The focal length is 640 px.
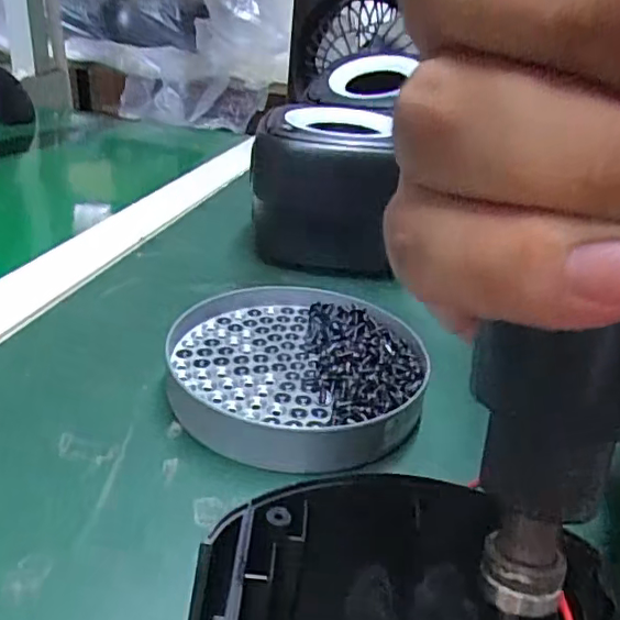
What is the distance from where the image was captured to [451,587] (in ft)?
0.505

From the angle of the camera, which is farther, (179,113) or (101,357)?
(179,113)

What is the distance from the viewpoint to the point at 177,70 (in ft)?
3.227

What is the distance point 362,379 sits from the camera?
264 millimetres

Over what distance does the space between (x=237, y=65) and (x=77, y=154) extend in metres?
0.351

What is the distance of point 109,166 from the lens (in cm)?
112.3

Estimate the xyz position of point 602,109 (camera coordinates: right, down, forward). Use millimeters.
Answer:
(36, -25, 79)

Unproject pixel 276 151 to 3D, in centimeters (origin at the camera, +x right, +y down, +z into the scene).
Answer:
(-1.9, -9.2, 36.7)

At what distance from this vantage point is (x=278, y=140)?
361mm

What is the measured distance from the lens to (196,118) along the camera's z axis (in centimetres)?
103.0

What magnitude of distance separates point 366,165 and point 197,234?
0.130m

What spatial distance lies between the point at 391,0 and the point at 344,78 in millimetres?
110

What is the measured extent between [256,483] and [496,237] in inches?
6.75

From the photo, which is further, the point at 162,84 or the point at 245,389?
the point at 162,84

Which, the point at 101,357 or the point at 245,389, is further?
the point at 101,357

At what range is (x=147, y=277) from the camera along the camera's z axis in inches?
14.93

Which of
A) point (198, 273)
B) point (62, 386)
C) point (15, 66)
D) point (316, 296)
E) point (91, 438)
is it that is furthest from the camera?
point (15, 66)

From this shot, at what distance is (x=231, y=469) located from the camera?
24.1cm

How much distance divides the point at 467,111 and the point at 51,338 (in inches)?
10.63

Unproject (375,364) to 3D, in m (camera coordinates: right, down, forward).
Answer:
(0.029, 0.024, 0.279)

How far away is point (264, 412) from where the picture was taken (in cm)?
25.3

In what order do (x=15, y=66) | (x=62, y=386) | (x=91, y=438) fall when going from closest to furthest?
(x=91, y=438) < (x=62, y=386) < (x=15, y=66)

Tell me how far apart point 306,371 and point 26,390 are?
119 mm
